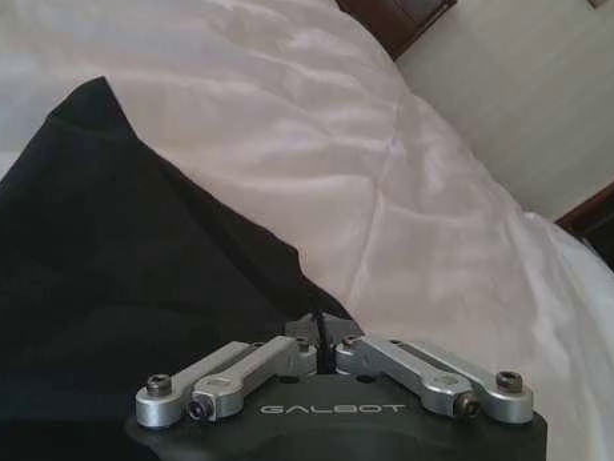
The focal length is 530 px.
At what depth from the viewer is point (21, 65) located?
29.0 cm

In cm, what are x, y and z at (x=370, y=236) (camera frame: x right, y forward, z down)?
(5.9, 49.3, 0.5)

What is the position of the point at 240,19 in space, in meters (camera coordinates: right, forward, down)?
(-0.082, 0.631, -0.259)

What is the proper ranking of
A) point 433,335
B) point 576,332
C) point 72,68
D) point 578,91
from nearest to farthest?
point 72,68
point 433,335
point 576,332
point 578,91

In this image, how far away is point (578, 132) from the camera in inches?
129.63

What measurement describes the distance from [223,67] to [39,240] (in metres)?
0.341

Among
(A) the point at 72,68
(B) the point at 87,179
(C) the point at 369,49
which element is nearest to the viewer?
(B) the point at 87,179

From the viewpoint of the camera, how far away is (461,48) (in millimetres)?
3191

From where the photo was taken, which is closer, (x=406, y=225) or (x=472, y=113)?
(x=406, y=225)

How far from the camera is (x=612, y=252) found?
132.03 inches

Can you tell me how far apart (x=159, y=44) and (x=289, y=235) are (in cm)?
20.0

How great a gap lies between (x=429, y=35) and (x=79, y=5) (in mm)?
3136

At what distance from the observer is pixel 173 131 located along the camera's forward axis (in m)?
0.377

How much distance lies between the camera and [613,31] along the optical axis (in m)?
3.018

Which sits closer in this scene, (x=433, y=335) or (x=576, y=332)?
(x=433, y=335)

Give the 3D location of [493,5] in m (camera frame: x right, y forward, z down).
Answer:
(1.095, 3.059, -1.319)

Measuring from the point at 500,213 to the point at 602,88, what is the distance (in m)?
2.595

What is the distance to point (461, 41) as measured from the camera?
3.172 m

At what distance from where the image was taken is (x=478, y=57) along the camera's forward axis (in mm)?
3198

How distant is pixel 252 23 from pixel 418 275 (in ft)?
1.261

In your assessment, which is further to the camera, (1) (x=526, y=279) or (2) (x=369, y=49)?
(2) (x=369, y=49)

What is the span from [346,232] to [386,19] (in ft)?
8.413

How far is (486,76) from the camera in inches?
127.47
